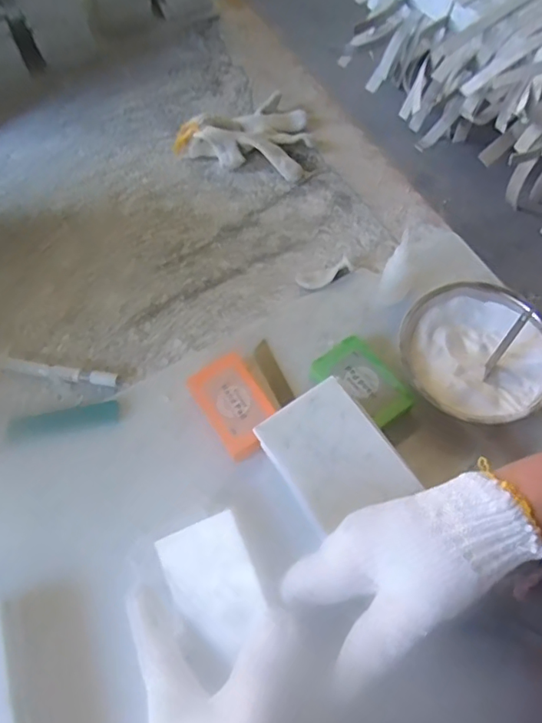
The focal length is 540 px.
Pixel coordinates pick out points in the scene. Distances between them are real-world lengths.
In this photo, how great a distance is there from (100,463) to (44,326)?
7.80 inches

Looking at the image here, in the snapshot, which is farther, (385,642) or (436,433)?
(436,433)

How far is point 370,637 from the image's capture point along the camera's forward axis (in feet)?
0.90

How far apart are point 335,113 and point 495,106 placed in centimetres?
119.4

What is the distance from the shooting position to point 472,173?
64.70 inches

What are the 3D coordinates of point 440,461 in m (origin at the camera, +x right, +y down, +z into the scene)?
(0.150, 0.089, 0.482)

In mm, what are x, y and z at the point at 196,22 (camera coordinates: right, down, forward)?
(-116, -530, 848)

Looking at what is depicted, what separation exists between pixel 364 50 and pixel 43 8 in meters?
1.45

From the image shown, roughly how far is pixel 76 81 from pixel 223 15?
10.34 inches

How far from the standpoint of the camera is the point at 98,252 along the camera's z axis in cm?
66.5

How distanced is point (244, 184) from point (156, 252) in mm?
148

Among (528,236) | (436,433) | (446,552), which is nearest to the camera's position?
(446,552)

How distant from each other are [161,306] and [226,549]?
0.37m

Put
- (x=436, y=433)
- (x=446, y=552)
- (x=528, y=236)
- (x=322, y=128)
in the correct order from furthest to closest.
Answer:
(x=528, y=236), (x=322, y=128), (x=436, y=433), (x=446, y=552)

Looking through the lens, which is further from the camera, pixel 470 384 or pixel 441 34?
pixel 441 34

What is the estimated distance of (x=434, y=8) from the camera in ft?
5.67

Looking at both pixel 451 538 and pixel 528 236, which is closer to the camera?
pixel 451 538

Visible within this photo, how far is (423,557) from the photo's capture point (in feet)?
0.89

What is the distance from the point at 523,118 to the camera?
4.959ft

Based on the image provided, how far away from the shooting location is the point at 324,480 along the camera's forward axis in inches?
16.19

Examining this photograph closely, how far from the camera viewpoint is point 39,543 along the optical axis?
50.3cm

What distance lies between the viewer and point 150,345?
0.61 metres

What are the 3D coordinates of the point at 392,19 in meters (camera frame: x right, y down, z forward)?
(0.412, -1.158, 1.836)
